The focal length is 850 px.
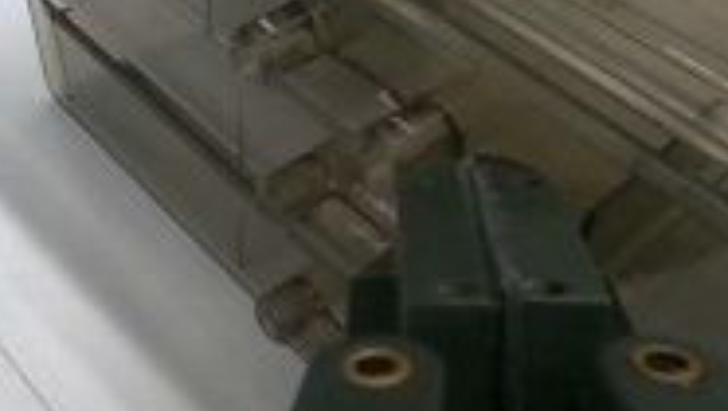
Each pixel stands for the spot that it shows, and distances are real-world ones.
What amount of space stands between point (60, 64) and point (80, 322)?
0.07 metres

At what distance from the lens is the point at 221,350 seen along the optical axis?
0.599 ft

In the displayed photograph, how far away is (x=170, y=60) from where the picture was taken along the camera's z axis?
6.80 inches

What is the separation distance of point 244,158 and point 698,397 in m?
0.11

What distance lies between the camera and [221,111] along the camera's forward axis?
0.17m

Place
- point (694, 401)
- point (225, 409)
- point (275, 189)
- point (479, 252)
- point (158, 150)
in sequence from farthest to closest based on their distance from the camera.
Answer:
point (158, 150) > point (225, 409) > point (275, 189) > point (479, 252) > point (694, 401)

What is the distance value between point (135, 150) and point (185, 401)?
0.208 feet

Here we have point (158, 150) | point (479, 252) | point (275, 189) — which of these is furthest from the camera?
point (158, 150)

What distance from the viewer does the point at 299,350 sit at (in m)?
0.17

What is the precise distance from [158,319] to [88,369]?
0.02 meters

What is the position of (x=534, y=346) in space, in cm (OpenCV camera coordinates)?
(1.6, 1.3, 7.7)

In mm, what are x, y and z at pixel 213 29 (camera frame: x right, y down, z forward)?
(-27, -32, 152)

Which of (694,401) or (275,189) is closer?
(694,401)

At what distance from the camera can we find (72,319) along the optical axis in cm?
18.5

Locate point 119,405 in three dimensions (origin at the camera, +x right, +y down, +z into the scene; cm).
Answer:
(-4.9, 4.0, 17.3)

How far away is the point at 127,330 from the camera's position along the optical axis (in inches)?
7.25

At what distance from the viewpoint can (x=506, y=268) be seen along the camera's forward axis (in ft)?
0.27

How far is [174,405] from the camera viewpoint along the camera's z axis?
0.17 metres

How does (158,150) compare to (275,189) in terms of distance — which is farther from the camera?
(158,150)

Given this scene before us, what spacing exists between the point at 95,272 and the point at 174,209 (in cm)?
2.3

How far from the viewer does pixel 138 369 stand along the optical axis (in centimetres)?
17.8

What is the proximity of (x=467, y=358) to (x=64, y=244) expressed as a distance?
5.62 inches

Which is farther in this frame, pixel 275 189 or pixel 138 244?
pixel 138 244
